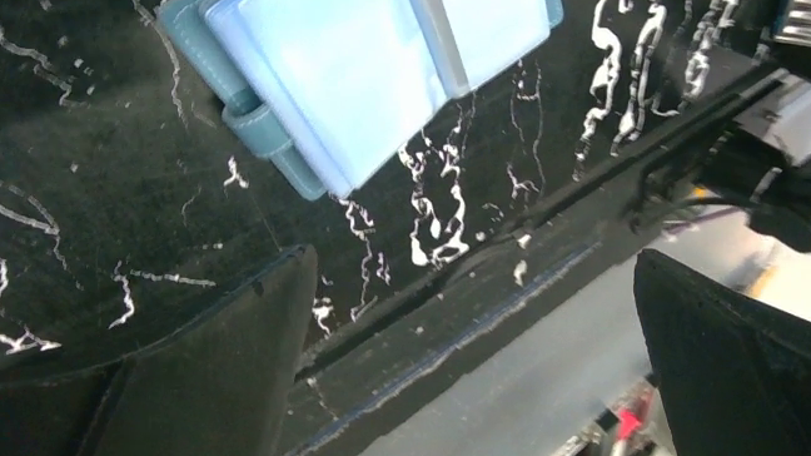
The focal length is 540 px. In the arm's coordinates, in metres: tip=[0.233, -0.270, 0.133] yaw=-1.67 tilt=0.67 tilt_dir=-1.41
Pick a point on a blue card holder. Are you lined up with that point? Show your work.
Blue card holder: at (389, 4)
Spot straight below the gripper: (320, 108)
Error right in the picture ≈ 0.038 m
Error up in the picture ≈ 0.029 m
Picture right, in the arm's axes = (cos(yaw), sin(yaw)) = (cos(-1.67), sin(-1.67)) = (-0.099, -0.995)
Picture up, in the arm's axes = (-sin(yaw), cos(yaw)) = (0.995, -0.099)
Move = error right × picture right + error up × picture up = 0.038 × (-0.099, -0.995) + 0.029 × (0.995, -0.099) = (0.025, -0.041) m
New position = tip + move = (0.233, -0.270) + (0.025, -0.041) = (0.258, -0.311) m
Length of the move = √(0.025² + (-0.041)²) = 0.048 m
Lined up (within 0.02 m)? 0.048 ≥ 0.02, so no
